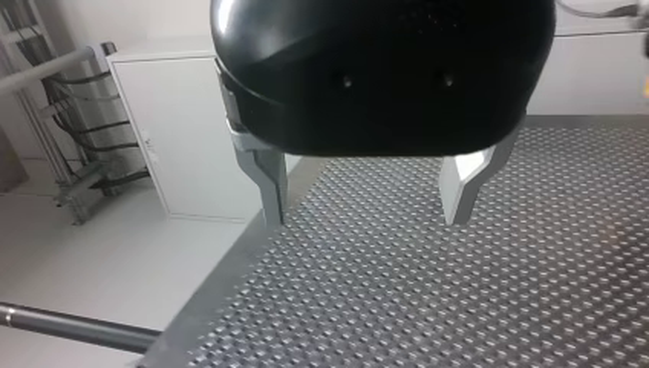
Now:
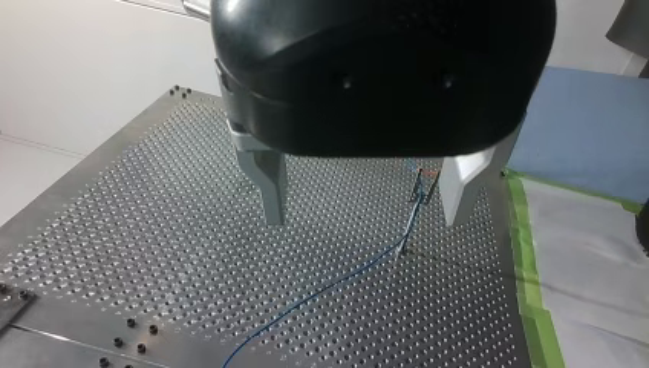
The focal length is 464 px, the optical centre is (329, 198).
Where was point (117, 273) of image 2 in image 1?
[336, 348]
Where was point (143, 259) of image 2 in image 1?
[363, 324]
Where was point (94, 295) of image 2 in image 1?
out of view
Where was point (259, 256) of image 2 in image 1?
[520, 299]
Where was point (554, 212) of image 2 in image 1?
out of view
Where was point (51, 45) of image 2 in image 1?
[200, 117]
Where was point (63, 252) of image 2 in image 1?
[263, 326]
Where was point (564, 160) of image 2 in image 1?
out of view
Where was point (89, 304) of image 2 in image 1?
out of view
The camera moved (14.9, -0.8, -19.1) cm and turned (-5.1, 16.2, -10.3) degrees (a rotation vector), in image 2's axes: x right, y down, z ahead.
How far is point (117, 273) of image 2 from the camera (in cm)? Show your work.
Match in image 1: (336, 348)
Lens distortion: small
Without the rotation = (336, 348) rotated by (5.1, -16.2, 10.3) degrees = (180, 296)
Disparity in x = 180 - 117 = 63 px
Pixels from centre = 180 - 329 = -149 px
Depth = (focal length * move right - pixels from centre * move ahead) / disparity = (464 * 14.9 - (-149) * (-19.1)) / 63 = (6913.6 - 2845.9) / 63 = 4067.7 / 63 = 64.6 cm
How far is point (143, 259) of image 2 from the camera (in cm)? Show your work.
Match in image 1: (363, 324)
Lens distortion: small
Without the rotation = (363, 324) rotated by (5.1, -16.2, 10.3) degrees = (212, 275)
Disparity in x = 212 - 143 = 69 px
Pixels from centre = 212 - 329 = -117 px
Depth = (focal length * move right - pixels from centre * move ahead) / disparity = (464 * 14.9 - (-117) * (-19.1)) / 69 = (6913.6 - 2234.7) / 69 = 4678.9 / 69 = 67.8 cm
